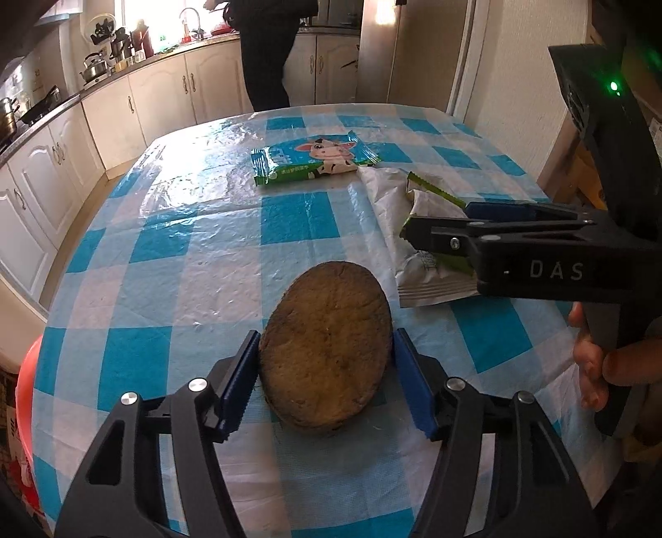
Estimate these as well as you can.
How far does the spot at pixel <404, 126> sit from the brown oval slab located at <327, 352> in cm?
38
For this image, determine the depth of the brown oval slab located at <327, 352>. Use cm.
11
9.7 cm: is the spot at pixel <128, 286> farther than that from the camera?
Yes
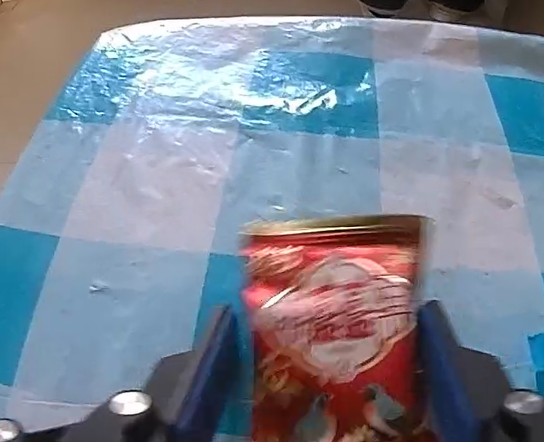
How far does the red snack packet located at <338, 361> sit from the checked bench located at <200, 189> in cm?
8
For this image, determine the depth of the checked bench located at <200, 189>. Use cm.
16
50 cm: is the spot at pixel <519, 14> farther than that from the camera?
Yes
